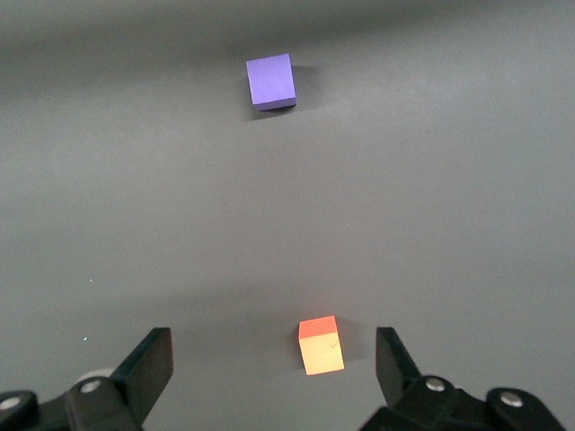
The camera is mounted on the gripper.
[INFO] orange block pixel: column 320, row 346
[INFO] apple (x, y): Not visible.
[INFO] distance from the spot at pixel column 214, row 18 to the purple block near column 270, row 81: 15 centimeters.
